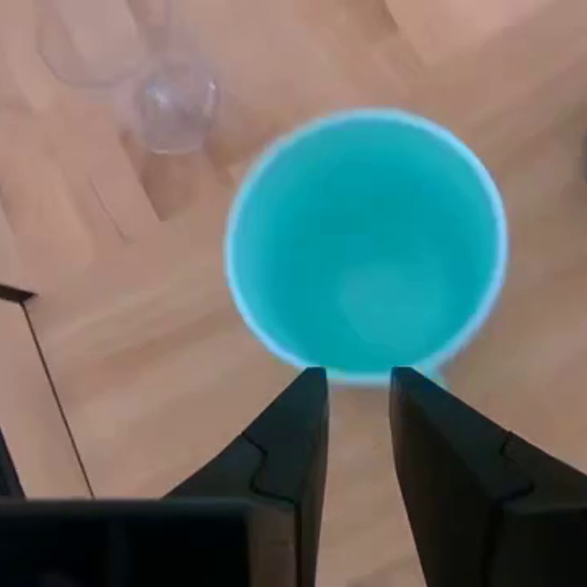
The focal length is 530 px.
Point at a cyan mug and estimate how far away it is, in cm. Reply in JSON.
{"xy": [369, 229], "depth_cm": 22.9}
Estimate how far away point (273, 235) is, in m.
0.189
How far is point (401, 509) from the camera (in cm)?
22.9
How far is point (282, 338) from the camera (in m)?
0.171
